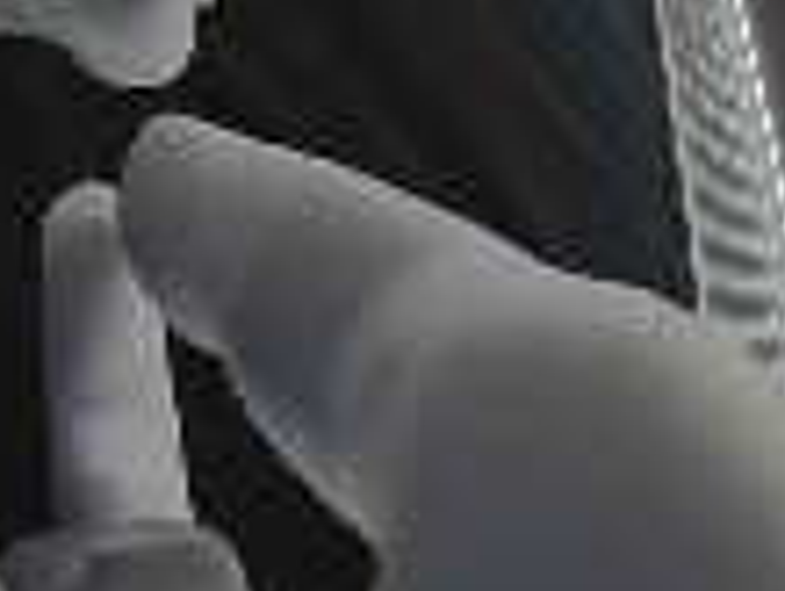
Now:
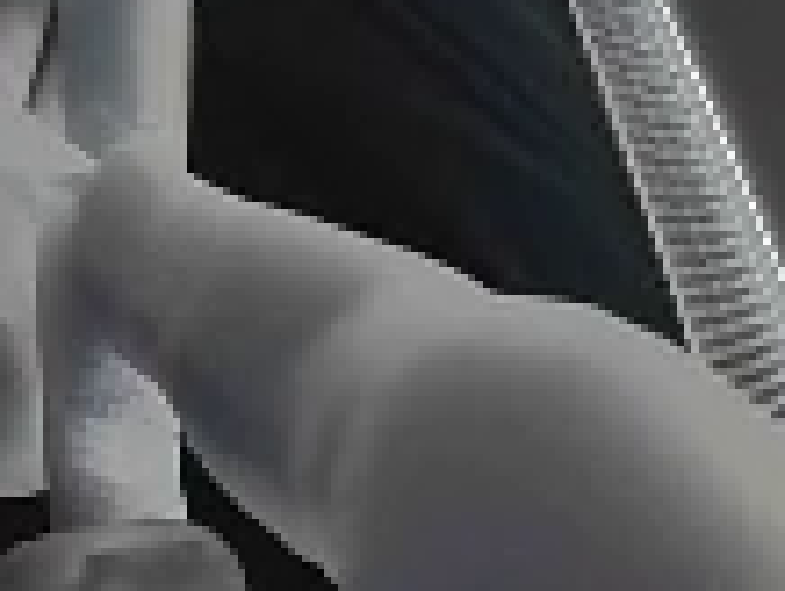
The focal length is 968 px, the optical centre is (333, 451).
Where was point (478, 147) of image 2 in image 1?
[539, 99]
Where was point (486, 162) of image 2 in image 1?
[543, 115]
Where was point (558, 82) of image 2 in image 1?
[627, 66]
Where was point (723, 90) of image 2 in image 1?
out of view
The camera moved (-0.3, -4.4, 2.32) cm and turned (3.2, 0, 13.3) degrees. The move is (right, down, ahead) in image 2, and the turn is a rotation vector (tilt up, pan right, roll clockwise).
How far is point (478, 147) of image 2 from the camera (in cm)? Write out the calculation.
Same point in image 1: (539, 99)
Lens distortion: too large to triangulate
Estimated depth ~ 141.6 cm
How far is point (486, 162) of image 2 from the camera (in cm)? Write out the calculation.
Same point in image 1: (543, 115)
Lens distortion: too large to triangulate
Estimated depth ~ 141.2 cm
